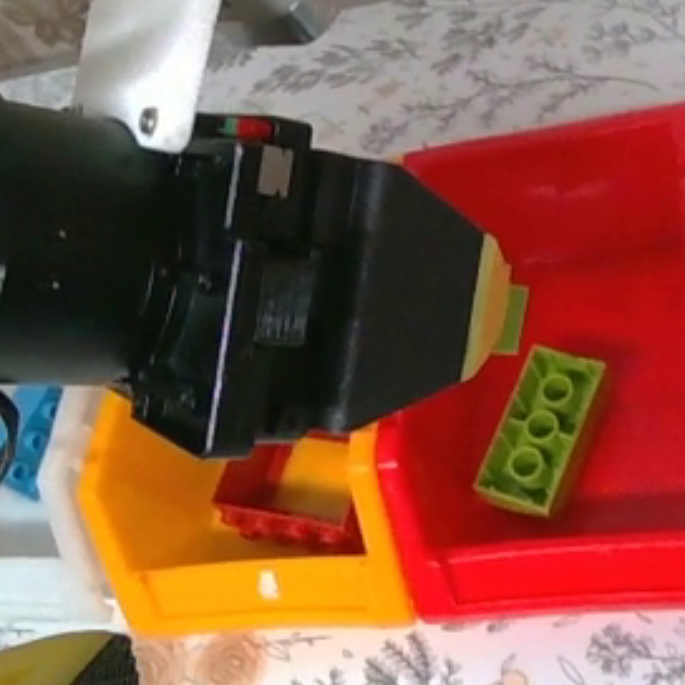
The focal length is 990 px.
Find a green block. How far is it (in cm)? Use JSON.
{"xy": [545, 434], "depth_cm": 39.0}
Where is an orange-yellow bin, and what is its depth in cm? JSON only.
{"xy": [187, 575], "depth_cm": 37.5}
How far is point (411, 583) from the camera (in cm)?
34.8
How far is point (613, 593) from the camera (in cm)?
33.2
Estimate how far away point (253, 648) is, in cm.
39.8
